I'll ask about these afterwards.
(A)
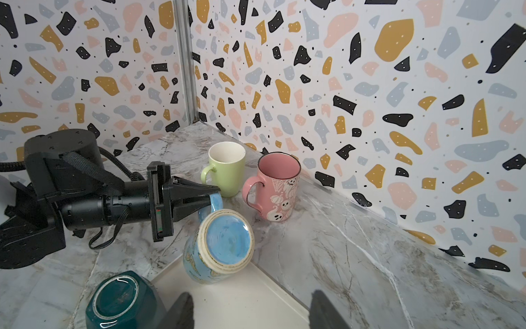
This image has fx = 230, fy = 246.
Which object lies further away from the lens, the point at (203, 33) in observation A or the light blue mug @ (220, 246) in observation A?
the point at (203, 33) in observation A
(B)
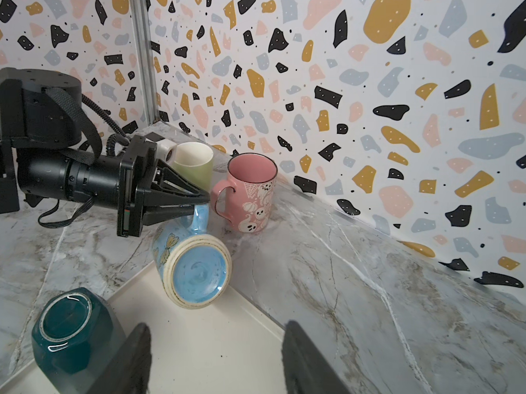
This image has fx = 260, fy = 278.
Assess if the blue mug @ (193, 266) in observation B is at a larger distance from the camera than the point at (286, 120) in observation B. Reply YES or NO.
NO
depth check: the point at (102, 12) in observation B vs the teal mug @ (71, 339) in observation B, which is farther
the point at (102, 12) in observation B
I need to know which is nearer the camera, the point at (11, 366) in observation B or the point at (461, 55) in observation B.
the point at (11, 366) in observation B
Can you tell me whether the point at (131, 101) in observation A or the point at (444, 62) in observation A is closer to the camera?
the point at (444, 62) in observation A
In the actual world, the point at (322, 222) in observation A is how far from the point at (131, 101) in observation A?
24.7 in
